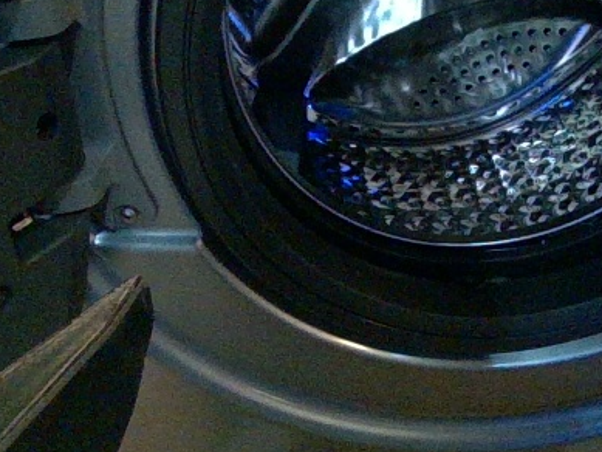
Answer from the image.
### Under 50 centimetres from the camera, the drum at pixel 511,130?
no

### From the camera, how far is point 31,321 (centimeters)? Roughly is fine. Number only.
27

### Which is the more distant of point 415,209 and point 355,336?
point 415,209

### Now determine: point 51,294 or point 313,106, which is farther from the camera?
point 313,106

### Along the viewing direction, how far away is point 186,280 (centimeters)? Roughly is fine. Number only.
34

